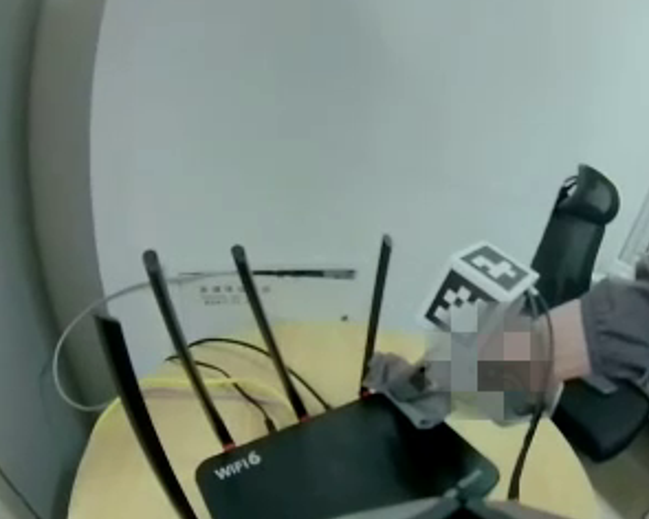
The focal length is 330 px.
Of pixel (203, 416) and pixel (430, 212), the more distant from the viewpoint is pixel (430, 212).
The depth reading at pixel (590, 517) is 20.6 cm.
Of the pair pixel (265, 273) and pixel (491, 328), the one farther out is pixel (265, 273).
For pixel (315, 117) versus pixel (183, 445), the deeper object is pixel (315, 117).
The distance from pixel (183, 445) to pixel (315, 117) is 45.1 cm.
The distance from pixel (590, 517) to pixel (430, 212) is 56.0 cm.
